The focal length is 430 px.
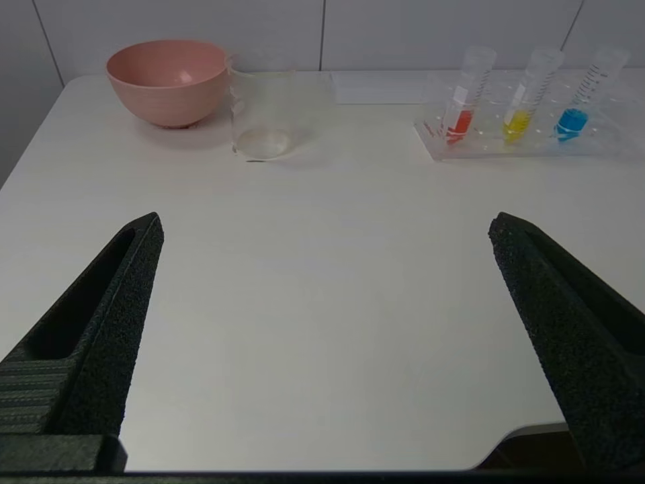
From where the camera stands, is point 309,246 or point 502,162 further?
point 502,162

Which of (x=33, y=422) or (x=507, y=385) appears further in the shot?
(x=507, y=385)

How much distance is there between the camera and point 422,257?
41.4cm

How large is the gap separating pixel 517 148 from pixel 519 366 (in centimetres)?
30.0

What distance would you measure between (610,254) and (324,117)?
1.155 feet

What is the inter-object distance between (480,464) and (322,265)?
0.195 meters

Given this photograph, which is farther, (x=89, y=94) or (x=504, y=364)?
(x=89, y=94)

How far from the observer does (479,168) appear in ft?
1.687

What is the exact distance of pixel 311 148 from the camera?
0.520 metres

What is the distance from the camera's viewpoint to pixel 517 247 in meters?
0.112

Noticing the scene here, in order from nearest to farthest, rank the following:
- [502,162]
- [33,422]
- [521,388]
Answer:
1. [33,422]
2. [521,388]
3. [502,162]

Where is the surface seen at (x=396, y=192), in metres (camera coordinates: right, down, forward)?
(0.079, -0.054, 0.475)

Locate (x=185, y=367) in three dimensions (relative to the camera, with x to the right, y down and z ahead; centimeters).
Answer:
(-10.3, 9.4, 32.0)

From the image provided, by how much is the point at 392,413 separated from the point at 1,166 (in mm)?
788

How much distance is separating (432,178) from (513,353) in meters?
0.218

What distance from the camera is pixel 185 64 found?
1.880 feet

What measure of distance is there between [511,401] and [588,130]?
408mm

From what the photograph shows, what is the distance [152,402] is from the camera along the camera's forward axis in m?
0.299

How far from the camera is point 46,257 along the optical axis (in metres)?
0.383

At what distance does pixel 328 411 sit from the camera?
306 mm

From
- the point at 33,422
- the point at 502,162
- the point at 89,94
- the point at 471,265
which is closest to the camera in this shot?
the point at 33,422

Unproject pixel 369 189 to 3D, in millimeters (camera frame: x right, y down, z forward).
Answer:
(50, -57, 476)

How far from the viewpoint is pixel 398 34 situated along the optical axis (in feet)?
2.204
